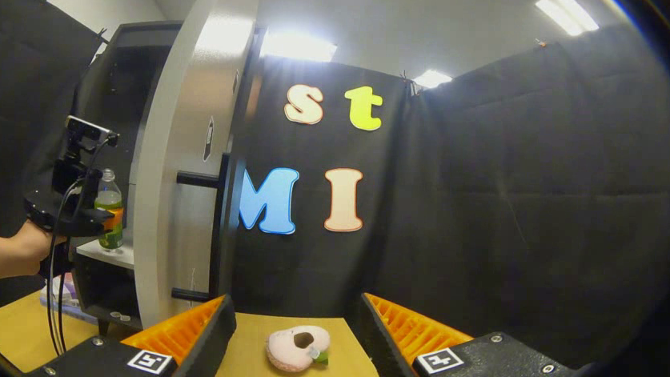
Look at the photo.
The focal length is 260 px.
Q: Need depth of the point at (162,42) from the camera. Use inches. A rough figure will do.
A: ~15 in
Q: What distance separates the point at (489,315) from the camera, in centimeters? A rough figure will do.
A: ~59 cm
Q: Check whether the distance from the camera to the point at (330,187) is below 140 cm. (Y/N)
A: Y
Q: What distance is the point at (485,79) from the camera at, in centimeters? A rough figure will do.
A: ~82 cm
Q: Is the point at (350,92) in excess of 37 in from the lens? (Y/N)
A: Y
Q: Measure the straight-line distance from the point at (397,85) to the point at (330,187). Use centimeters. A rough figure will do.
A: ~82 cm
